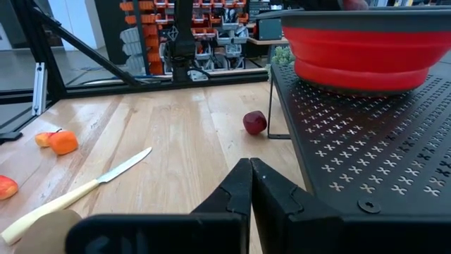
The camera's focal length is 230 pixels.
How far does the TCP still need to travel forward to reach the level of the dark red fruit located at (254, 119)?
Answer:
31 centimeters
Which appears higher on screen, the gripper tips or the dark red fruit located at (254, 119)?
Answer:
the dark red fruit located at (254, 119)
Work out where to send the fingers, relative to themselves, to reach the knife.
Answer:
left: 25 centimeters, down: 14 centimeters, forward: 10 centimeters
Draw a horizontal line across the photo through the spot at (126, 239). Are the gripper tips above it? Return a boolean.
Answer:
true
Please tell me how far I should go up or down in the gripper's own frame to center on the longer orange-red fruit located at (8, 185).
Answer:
down: 13 centimeters
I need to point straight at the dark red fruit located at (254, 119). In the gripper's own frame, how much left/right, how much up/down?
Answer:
right: 4 centimeters, down: 8 centimeters
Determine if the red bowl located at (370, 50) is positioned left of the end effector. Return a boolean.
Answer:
false
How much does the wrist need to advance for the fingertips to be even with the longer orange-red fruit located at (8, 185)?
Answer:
17 centimeters
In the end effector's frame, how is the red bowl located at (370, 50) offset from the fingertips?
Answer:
right: 11 centimeters, up: 5 centimeters, forward: 11 centimeters
